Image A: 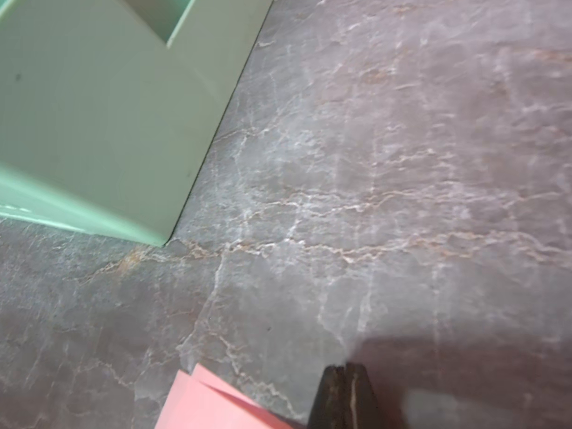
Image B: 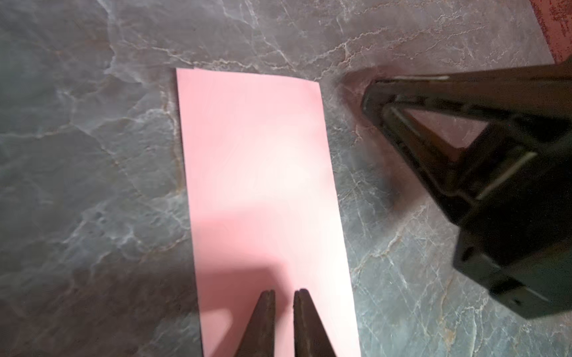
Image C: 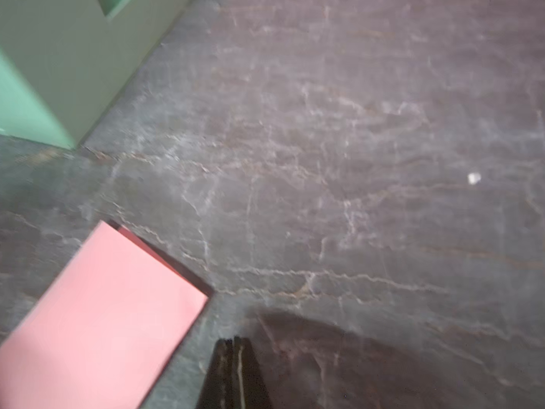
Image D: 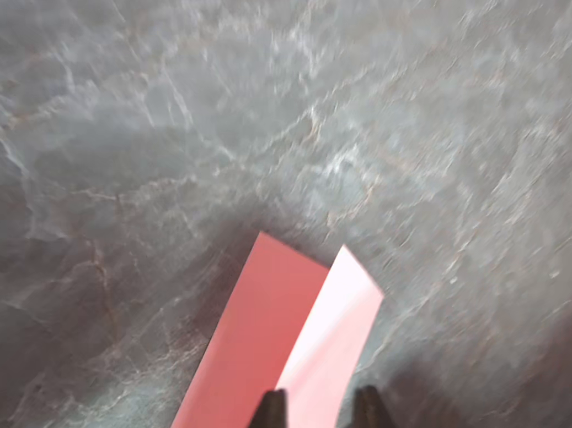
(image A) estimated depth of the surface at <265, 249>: 13.9 centimetres
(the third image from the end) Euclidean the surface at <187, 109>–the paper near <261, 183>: 4.6 centimetres
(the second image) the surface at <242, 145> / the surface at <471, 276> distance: 11.6 centimetres
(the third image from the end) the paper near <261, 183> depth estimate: 10.9 centimetres
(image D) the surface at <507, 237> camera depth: 24.2 centimetres
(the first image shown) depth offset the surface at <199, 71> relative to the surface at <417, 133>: 5.6 centimetres
